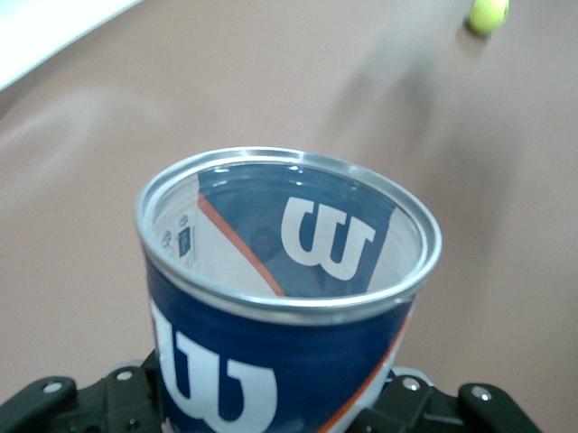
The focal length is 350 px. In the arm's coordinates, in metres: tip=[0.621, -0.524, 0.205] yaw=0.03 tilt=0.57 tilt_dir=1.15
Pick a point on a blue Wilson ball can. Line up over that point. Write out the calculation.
Blue Wilson ball can: pixel (292, 259)
Where the gripper would land: (269, 352)
Gap right in the picture ≈ 0.001 m
Gap up in the picture ≈ 0.034 m
Picture right, in the arm's axes = (cos(yaw), sin(yaw)) = (cos(0.03), sin(0.03)) = (1.000, 0.030)
Picture up, in the arm's axes = (-sin(yaw), cos(yaw)) = (-0.030, 1.000)
Move = gap right · picture right + gap up · picture up = 0.001 · (1.000, 0.030) + 0.034 · (-0.030, 1.000) = (0.000, 0.034) m
New position = tip + move = (0.621, -0.524) + (0.000, 0.034) = (0.621, -0.490) m
Length of the move = √(0.000² + 0.034²) = 0.034 m
Lined up already (within 0.02 m)? 0.034 ≥ 0.02, so no
